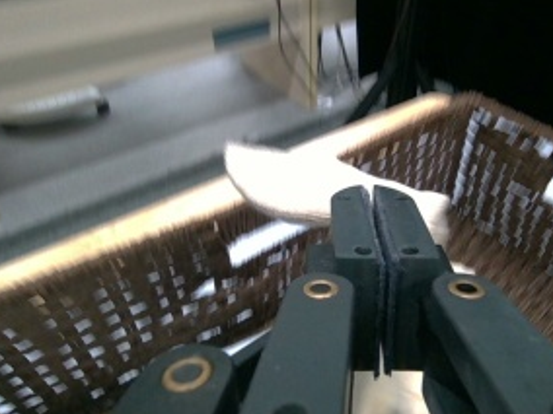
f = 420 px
Operator: How far does the camera sit from the spot at pixel 444,177 (m)? Number only.
Robot: 0.364
Operator: Which one is closer to the lens, the spot at pixel 497,61 or the spot at pixel 287,269, in this image?
Robot: spot at pixel 287,269
Operator: camera to the spot at pixel 191,311 distance pls
I need it in m. Number only.
Robot: 0.281
Operator: What's the distance from my viewpoint to the spot at pixel 154,243 (m)? Number only.
Robot: 0.244
Operator: Work out how far the spot at pixel 49,374 is from the camera's viewpoint. I need it in m. Number only.
Robot: 0.251
Operator: Taking depth into account, what's the distance between the spot at pixel 191,311 and the spot at pixel 444,177 (m)? Number only.
Robot: 0.240
